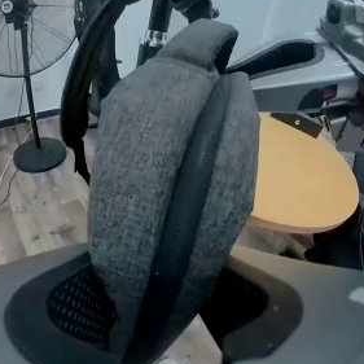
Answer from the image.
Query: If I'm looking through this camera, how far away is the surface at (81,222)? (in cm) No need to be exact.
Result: 100 centimetres
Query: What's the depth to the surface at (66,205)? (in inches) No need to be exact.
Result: 41 inches
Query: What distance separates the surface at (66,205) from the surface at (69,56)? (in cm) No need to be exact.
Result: 132 centimetres
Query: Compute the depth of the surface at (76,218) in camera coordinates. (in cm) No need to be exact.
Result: 101 centimetres
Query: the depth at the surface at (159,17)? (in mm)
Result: 217 millimetres
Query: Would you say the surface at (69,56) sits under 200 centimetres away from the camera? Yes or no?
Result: yes
